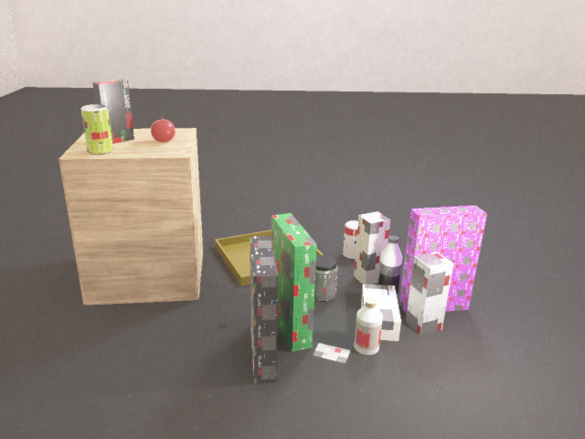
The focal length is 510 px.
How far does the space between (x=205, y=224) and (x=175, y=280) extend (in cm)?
55.2

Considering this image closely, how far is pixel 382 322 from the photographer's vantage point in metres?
1.364

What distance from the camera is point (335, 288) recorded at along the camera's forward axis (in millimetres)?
1549

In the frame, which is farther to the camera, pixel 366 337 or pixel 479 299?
pixel 479 299

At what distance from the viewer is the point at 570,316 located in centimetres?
150.8

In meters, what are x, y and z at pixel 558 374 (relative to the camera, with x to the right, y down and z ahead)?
(0.662, 0.385, 1.277)

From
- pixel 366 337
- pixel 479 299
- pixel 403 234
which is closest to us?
pixel 366 337

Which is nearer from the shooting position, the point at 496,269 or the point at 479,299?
the point at 479,299

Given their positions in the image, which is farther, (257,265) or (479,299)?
(479,299)

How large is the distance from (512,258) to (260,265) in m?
1.098

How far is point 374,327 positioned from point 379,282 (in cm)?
28.2

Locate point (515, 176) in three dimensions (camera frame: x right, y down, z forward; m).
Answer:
(1.149, -0.219, 2.653)

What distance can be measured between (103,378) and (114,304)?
0.323m

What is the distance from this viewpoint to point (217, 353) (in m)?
1.322

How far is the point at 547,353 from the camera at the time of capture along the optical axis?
1351 mm

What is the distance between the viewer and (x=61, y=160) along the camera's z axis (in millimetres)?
1328

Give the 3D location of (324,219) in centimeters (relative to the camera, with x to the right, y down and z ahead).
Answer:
(13.0, -0.2, 211.3)

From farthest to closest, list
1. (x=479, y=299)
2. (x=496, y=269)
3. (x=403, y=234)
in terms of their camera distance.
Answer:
(x=403, y=234)
(x=496, y=269)
(x=479, y=299)

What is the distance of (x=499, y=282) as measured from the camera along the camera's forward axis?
5.514 feet

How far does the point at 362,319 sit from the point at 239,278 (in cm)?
48.9

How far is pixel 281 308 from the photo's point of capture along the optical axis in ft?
4.562

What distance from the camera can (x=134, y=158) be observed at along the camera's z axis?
1349 mm

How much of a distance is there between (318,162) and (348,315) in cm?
144.1
